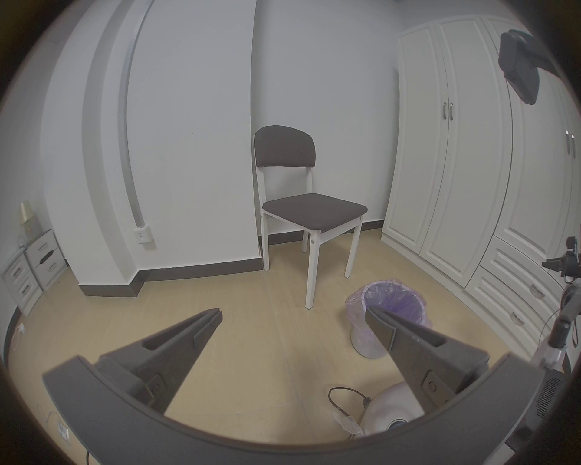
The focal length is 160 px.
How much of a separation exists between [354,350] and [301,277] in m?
0.485

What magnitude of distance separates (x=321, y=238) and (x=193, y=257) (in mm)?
713

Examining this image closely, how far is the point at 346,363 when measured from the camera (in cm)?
45.6

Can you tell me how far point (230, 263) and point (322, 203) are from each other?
611 millimetres

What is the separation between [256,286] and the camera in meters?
0.827

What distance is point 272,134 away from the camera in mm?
659

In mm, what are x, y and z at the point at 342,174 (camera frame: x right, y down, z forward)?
(409, -459, 1145)

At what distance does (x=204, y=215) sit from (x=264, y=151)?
42.6 cm

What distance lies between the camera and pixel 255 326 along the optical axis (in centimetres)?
60.8

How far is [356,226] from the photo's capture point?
0.714 metres

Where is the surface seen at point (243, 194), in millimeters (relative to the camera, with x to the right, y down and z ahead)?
(-229, -190, 740)

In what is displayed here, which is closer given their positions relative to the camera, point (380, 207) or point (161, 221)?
point (161, 221)

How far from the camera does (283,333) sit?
0.582 meters

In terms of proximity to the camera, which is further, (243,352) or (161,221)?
(161,221)

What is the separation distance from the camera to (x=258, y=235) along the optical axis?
3.767 feet

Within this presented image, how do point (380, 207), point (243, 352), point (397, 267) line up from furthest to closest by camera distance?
1. point (380, 207)
2. point (397, 267)
3. point (243, 352)

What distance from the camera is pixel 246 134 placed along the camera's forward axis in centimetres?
62.5

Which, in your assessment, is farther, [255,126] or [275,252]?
[275,252]

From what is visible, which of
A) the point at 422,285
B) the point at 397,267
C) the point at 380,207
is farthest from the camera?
the point at 380,207

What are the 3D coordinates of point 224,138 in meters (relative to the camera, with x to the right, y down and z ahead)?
(-0.291, -0.427, 0.607)

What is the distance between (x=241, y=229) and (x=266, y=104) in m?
0.784

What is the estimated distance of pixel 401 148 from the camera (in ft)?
2.990

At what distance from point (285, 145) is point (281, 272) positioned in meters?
0.710
